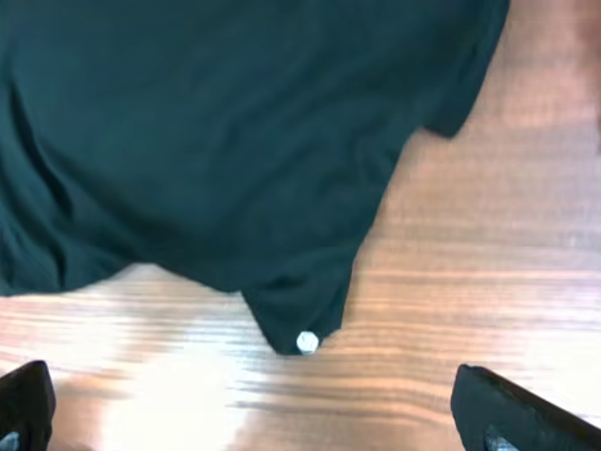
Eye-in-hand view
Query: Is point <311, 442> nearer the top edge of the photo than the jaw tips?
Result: Nope.
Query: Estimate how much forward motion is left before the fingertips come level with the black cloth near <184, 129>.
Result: 12.9 inches.
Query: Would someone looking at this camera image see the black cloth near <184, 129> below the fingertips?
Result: Nope.
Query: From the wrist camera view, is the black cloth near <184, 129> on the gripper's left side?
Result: Yep.
